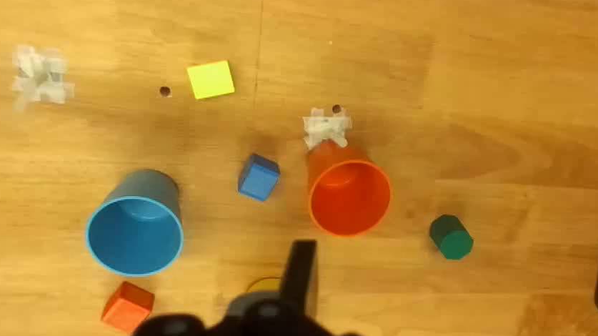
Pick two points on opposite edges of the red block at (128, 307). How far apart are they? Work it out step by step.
Real size ≈ 4.5 cm
Edge pixels: (118, 328), (138, 287)
Apparent size = √((138 - 118)² + (328 - 287)²) = 46 px
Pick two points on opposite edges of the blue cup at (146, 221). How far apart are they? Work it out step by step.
Real size ≈ 8.4 cm
Edge pixels: (86, 229), (180, 218)
Apparent size = √((180 - 86)² + (229 - 218)²) = 95 px
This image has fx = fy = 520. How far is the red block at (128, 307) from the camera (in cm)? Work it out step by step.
Distance = focal length · real size / apparent size = 520 · 4.5 / 46 = 50.9 cm
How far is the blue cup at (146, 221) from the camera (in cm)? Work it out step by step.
Distance = focal length · real size / apparent size = 520 · 8.4 / 95 = 46.0 cm
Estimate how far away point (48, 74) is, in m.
0.449
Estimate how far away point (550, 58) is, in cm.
54.1
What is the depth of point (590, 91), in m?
0.570
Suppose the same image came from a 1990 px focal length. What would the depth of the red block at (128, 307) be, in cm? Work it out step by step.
Distance = focal length · real size / apparent size = 1990 · 4.5 / 46 = 194.7 cm
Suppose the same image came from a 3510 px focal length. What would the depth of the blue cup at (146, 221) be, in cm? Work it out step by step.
Distance = focal length · real size / apparent size = 3510 · 8.4 / 95 = 310.4 cm
